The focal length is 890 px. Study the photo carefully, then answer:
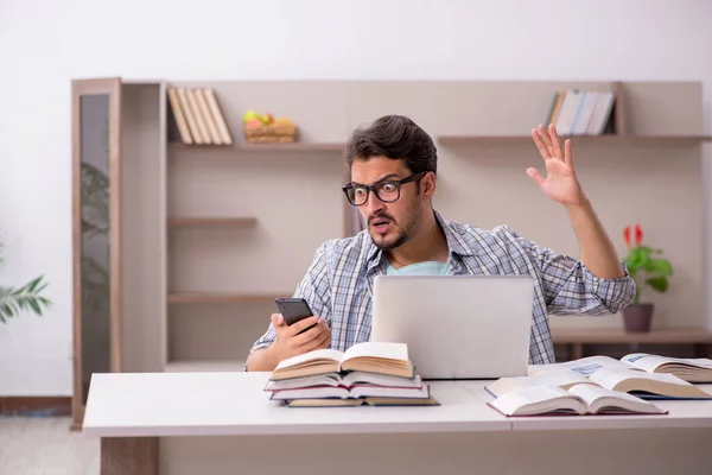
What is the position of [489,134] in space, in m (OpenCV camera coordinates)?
(0.71, -0.54, 4.70)

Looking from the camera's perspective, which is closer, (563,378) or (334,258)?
(563,378)

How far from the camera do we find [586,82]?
185 inches

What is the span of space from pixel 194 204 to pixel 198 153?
0.89ft

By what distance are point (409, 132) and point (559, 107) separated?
234cm

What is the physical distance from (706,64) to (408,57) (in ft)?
5.67

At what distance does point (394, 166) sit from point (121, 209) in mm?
2491

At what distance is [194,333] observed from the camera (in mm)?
4730

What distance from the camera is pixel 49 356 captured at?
5062 mm

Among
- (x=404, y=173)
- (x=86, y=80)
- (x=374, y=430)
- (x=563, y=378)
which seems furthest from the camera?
(x=86, y=80)

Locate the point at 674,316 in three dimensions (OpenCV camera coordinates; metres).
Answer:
(1.70, 0.42, 4.74)

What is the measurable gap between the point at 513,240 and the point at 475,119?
2.23m

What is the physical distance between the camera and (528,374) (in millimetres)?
2020

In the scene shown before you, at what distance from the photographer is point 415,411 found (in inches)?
64.6

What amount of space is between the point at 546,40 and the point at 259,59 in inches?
64.8

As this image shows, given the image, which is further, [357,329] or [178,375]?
[357,329]

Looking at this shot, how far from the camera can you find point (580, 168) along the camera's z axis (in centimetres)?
473

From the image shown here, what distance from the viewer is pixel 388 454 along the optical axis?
1.63 metres

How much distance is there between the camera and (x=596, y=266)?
7.80 ft

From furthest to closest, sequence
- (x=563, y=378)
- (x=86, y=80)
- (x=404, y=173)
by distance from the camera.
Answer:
1. (x=86, y=80)
2. (x=404, y=173)
3. (x=563, y=378)

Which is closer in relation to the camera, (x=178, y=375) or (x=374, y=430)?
(x=374, y=430)

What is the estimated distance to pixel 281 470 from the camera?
161 cm

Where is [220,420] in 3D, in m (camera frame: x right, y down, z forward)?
(-0.24, 0.32, 1.56)
